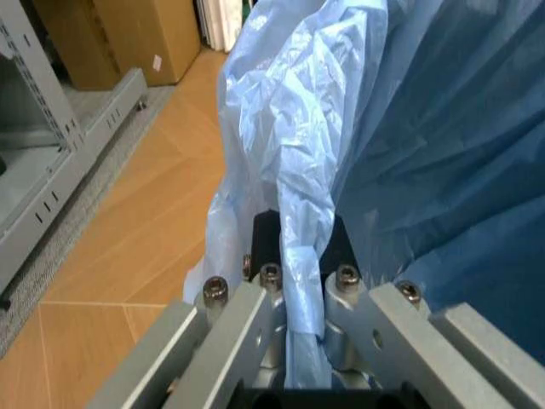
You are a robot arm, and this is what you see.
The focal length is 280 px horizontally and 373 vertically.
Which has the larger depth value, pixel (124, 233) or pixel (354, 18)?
pixel (124, 233)
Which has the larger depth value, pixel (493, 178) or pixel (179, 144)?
pixel (179, 144)
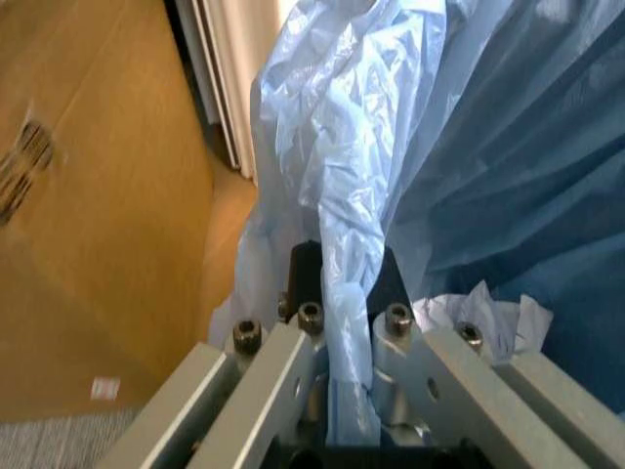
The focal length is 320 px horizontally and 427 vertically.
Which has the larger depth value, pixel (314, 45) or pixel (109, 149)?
pixel (109, 149)
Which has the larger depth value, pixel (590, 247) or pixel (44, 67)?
pixel (44, 67)
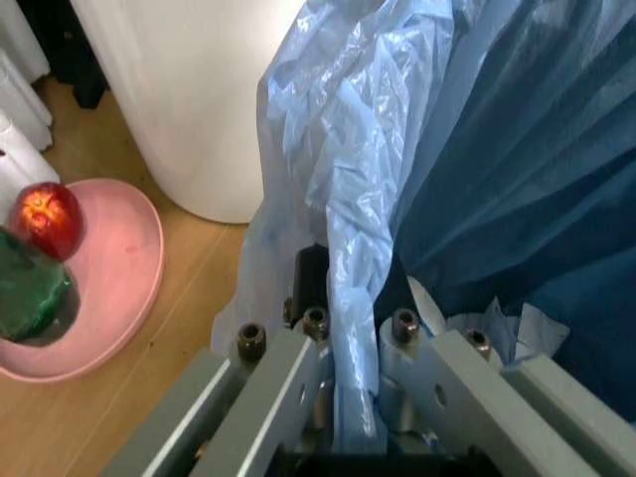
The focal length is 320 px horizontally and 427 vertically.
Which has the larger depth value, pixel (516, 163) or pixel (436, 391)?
pixel (516, 163)
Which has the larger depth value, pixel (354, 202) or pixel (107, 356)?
pixel (107, 356)
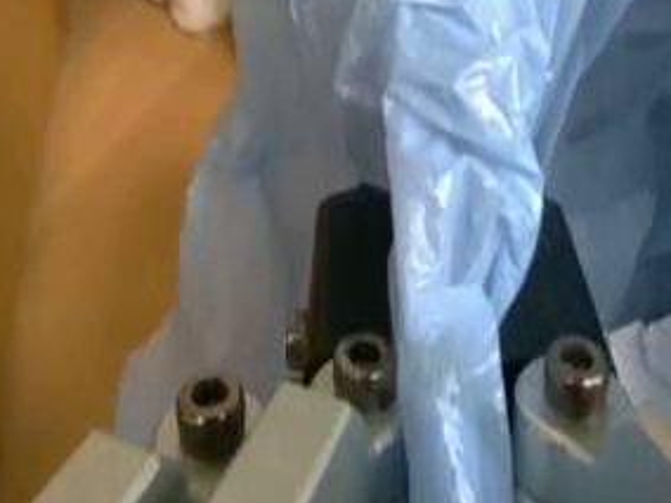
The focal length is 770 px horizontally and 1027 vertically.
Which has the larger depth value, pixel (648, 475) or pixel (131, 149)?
pixel (131, 149)
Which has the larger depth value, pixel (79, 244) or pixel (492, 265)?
pixel (79, 244)
